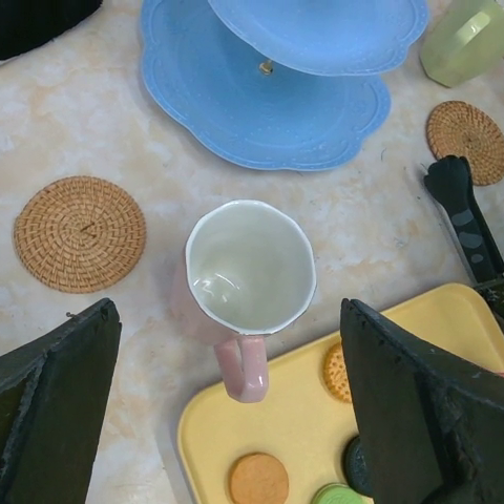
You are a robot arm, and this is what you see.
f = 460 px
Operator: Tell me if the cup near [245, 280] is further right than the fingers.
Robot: Yes
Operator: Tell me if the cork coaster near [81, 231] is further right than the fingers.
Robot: No
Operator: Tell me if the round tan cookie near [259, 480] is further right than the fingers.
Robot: Yes
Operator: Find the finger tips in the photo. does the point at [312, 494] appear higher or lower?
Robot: Lower
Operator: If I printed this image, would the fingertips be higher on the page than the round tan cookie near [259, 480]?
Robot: Yes
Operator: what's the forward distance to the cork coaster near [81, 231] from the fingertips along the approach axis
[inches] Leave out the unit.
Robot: 6.4
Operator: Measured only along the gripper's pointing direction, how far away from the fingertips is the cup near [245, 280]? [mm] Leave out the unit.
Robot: 137
